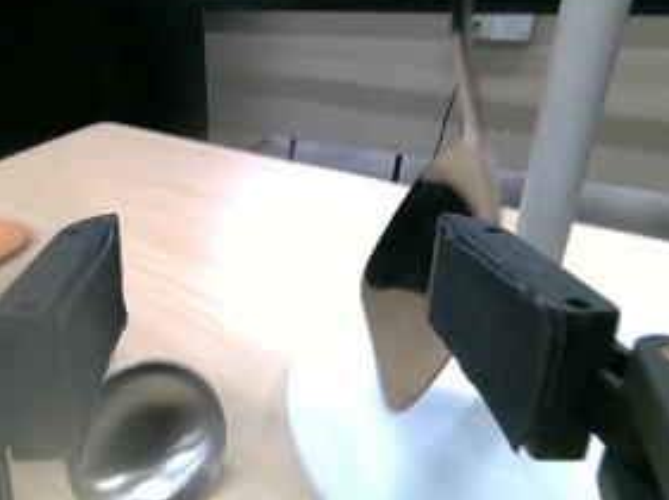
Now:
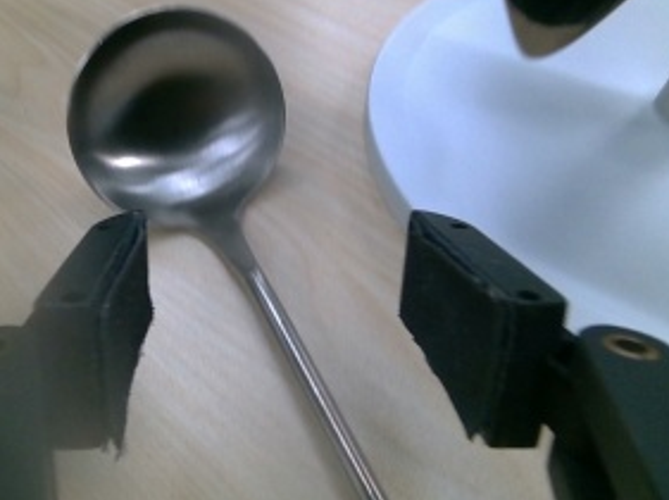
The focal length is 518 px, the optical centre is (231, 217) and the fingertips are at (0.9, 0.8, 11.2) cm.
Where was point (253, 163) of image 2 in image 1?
[202, 470]
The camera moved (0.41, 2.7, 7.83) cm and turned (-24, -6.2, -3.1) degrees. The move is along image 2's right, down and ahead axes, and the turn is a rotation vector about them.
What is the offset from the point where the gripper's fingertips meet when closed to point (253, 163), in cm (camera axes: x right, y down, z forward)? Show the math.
In image 1: (202, 470)
Lens distortion: small
Without the rotation = (202, 470) rotated by (24, 6.2, 3.1) degrees = (252, 235)
Shift in y = 235 - 163 = 72 px
Pixels from centre = 235 - 217 = 18 px
Depth = (focal length × move down - pixels from centre × move ahead) / shift = (518 × 2.7 - 18 × 7.83) / 72 = (1398.6 - 140.94) / 72 = 1257.66 / 72 = 17.5 cm
Right of the camera = (x - centre x) × depth / focal length = (253 - 231) × 17.5 / 518 = 0.7 cm
Down from the camera = (y - centre y) × depth / focal length = (163 - 217) × 17.5 / 518 = -1.8 cm
From the fingertips = (right, down, depth) - fingertips = (0.7, -1.8, 17.5) - (0.9, 0.8, 11.2) = (-0.2, -2.6, 6.3) cm
Between the fingers? no
